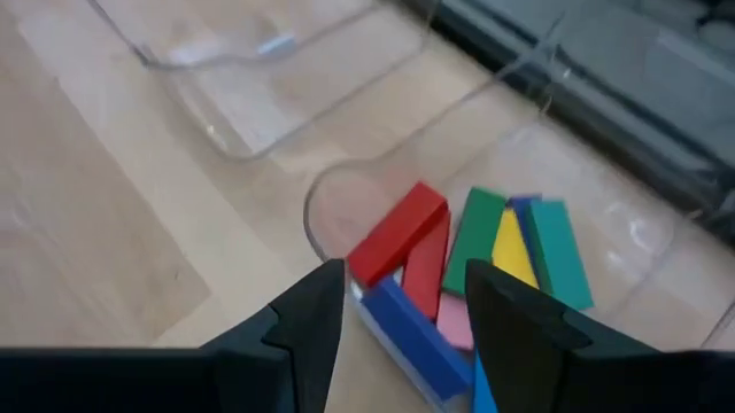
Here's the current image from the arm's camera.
Which side of the gripper, from the camera's view, would a correct description put the green bar at x=484, y=205 on, right or left? Return JSON.
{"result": "right"}
For a person standing where the camera is and facing the same way, which hand, left or right, is farther from the green bar at x=484, y=205? Return JSON.
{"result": "left"}
